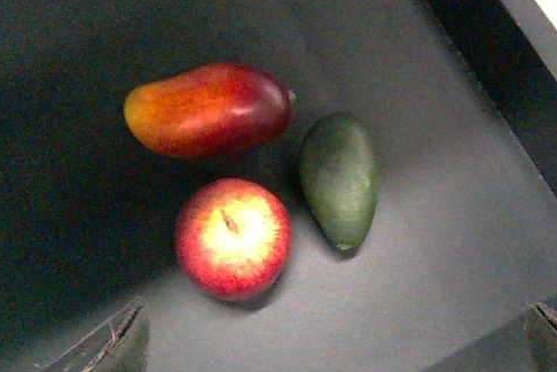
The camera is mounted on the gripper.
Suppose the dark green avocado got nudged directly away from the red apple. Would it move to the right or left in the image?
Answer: right
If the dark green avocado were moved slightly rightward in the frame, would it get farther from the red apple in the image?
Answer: yes
